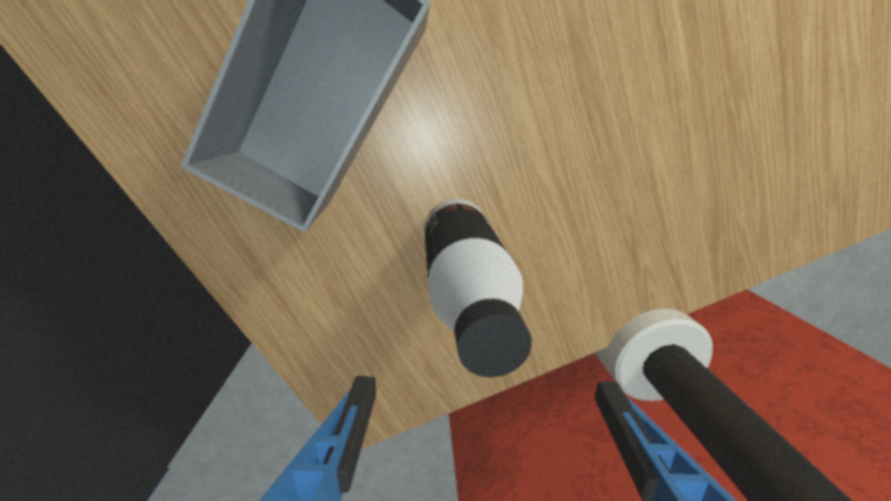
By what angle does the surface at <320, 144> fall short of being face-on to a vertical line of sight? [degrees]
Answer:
0
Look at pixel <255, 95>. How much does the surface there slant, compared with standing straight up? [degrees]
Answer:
0
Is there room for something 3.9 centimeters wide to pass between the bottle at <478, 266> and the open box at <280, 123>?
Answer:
Yep.
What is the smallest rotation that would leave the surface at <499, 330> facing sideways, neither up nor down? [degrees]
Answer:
90
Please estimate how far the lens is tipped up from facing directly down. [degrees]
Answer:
22
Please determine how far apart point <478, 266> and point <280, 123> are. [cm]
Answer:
17.2
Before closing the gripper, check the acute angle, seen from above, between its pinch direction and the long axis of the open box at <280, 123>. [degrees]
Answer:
57
